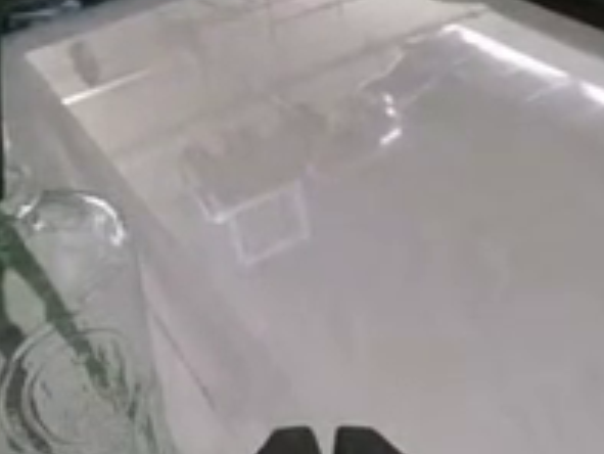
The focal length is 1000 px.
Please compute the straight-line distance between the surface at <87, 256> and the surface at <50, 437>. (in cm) 5.0 centimeters
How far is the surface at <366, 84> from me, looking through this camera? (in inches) 19.3 inches
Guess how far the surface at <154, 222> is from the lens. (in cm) 41.1 centimeters
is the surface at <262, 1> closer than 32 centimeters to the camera no
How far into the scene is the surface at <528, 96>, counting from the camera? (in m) 0.453 meters
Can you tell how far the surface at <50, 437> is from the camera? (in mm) 261 millimeters
